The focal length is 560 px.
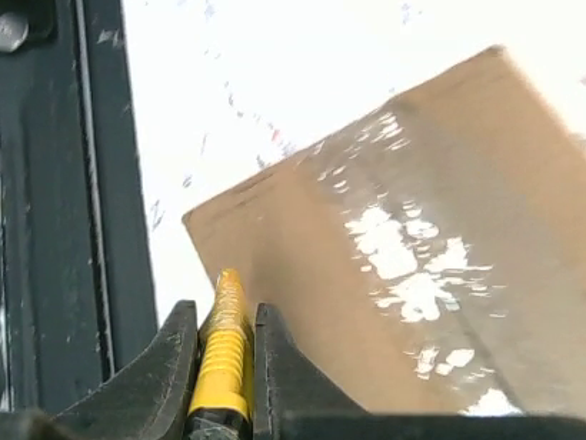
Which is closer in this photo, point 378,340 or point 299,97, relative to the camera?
point 378,340

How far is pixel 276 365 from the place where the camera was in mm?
99

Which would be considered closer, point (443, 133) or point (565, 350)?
point (565, 350)

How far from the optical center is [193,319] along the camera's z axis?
129 millimetres

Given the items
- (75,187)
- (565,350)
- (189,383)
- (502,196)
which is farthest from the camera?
(75,187)

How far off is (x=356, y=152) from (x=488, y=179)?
0.180 ft

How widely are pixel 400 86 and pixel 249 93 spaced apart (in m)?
0.10

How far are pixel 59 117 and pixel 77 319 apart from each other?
0.15 meters

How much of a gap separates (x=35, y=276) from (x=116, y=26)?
191mm

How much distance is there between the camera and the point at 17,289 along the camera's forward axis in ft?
1.15

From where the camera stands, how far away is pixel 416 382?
0.21 metres

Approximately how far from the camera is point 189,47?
397 millimetres

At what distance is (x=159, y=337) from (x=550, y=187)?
7.05 inches

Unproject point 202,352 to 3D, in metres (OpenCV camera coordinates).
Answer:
(-0.019, 0.027, 0.114)

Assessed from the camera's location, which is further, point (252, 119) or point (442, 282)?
point (252, 119)

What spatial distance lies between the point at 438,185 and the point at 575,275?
62mm

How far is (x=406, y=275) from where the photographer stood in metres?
0.23

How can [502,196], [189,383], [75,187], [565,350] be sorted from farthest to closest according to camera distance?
[75,187], [502,196], [565,350], [189,383]

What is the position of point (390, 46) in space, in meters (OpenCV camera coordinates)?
(0.064, -0.115, 0.381)

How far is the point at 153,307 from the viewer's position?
34.0 centimetres

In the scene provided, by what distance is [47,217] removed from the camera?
365mm

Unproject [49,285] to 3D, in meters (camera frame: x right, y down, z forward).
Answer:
(-0.157, 0.042, 0.350)

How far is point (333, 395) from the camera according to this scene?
0.283 ft
